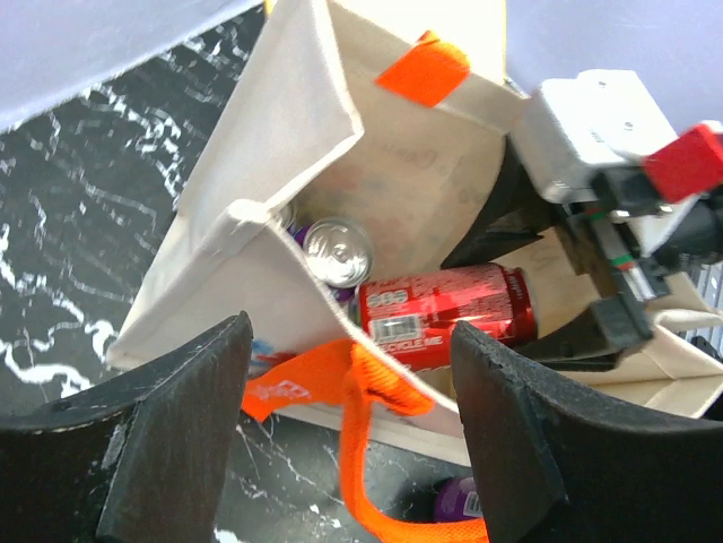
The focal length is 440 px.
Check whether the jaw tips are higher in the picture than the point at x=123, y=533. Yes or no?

Yes

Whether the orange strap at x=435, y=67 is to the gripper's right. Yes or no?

Yes

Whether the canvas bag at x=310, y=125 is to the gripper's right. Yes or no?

No

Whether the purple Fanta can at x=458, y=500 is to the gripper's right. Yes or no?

Yes

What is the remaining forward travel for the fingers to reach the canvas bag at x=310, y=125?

87 millimetres

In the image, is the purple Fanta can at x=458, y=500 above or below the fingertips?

Below

